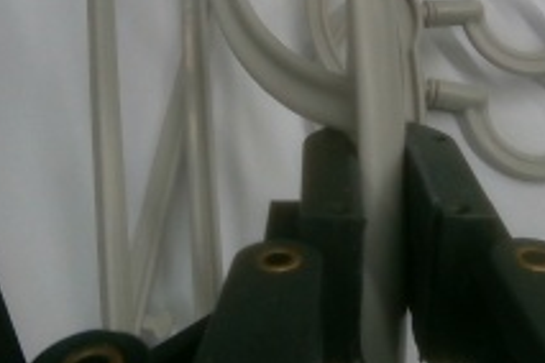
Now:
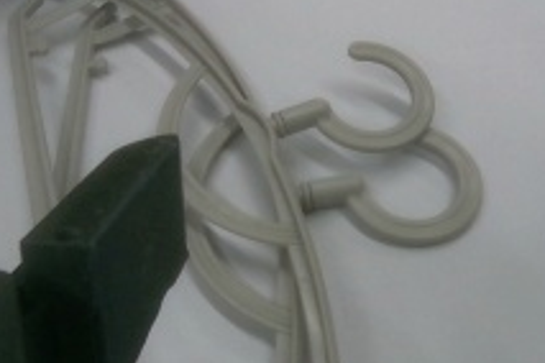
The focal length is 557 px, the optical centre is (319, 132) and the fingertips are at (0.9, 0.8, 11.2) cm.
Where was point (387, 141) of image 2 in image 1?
[524, 65]
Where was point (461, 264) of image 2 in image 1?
out of view
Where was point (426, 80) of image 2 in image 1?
out of view
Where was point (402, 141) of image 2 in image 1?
[538, 70]
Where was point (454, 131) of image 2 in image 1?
out of view
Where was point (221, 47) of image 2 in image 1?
out of view
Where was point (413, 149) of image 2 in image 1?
[544, 81]
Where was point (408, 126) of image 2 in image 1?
out of view
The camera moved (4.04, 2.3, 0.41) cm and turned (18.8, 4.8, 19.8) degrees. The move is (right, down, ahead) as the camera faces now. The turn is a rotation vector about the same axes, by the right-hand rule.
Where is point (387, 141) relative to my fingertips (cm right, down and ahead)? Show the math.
In image 1: (524, 65)
Lens distortion: small
Corrected for the turn = (524, 65) rotated by (-18.8, -4.8, -19.8) degrees = (470, 189)
Parallax in x = 470 − 387 = 83 px
Pixels from centre = 470 − 319 = 151 px
Depth = (focal length × move right − pixels from centre × move ahead) / parallax = (557 × 4.04 − 151 × 0.41) / 83 = (2250.28 − 61.91) / 83 = 2188.37 / 83 = 26.4 cm
Right of the camera = (x − centre x) × depth / focal length = (387 − 319) × 26.4 / 557 = 3.2 cm
Down from the camera = (y − centre y) × depth / focal length = (141 − 132) × 26.4 / 557 = 0.4 cm
Offset = (right, down, depth) − fingertips = (3.2, 0.4, 26.4) − (0.9, 0.8, 11.2) = (2.3, -0.4, 15.2) cm
Is that point where the fingertips would close? no
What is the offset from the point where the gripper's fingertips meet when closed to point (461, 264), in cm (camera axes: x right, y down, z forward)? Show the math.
In image 1: out of view, so can't triangulate
Estimated depth ≈ 22.9 cm
Right of the camera = (x − centre x) × depth / focal length = (461 − 319) × 22.9 / 557 = 5.8 cm
Down from the camera = (y − centre y) × depth / focal length = (264 − 132) × 22.9 / 557 = 5.4 cm
Offset = (right, down, depth) − fingertips = (5.8, 5.4, 22.9) − (0.9, 0.8, 11.2) = (4.9, 4.6, 11.7) cm
Is that point where the fingertips would close? no
